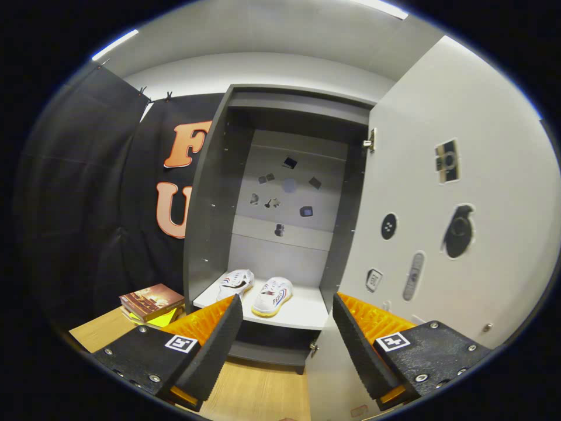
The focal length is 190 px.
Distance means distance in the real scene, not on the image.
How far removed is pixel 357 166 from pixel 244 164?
36.9 cm

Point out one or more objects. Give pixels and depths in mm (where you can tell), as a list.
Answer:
- wooden floor (255, 392)
- shoe cabinet (214, 193): 443 mm

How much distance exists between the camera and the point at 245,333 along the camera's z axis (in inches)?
18.82

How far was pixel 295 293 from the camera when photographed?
52.8 centimetres

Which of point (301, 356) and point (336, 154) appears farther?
point (336, 154)

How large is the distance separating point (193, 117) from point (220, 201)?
596mm

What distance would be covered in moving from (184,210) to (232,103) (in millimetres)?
576

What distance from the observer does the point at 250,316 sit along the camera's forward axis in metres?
0.362

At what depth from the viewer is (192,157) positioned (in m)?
0.745

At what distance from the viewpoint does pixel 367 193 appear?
0.344m

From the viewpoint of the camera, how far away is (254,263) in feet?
2.107

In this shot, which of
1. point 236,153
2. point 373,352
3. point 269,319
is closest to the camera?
point 373,352

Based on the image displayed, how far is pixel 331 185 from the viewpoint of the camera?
2.089 ft

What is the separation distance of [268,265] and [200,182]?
417 millimetres

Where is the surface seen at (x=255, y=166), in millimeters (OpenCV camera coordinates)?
(-90, -175, 651)

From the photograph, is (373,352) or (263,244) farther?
(263,244)

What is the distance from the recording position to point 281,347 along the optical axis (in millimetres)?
428

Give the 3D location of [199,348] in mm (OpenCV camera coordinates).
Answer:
(-42, 79, 65)
